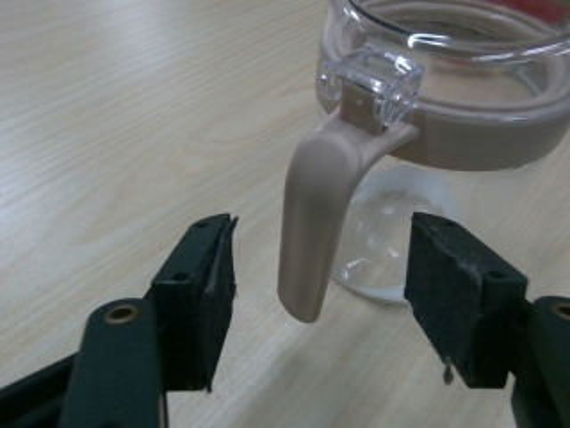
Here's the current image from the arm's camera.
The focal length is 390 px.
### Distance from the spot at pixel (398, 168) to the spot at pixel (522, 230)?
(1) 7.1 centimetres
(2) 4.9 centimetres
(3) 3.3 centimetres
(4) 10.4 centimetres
1

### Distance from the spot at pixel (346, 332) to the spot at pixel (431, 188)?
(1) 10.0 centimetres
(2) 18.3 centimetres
1

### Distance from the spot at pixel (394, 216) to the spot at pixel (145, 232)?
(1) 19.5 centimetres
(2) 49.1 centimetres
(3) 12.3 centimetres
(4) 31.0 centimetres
3

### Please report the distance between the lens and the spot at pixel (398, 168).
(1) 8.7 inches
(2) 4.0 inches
1

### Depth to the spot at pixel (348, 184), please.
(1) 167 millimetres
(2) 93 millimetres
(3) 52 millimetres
2

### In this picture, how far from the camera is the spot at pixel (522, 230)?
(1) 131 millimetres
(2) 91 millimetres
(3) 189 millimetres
3

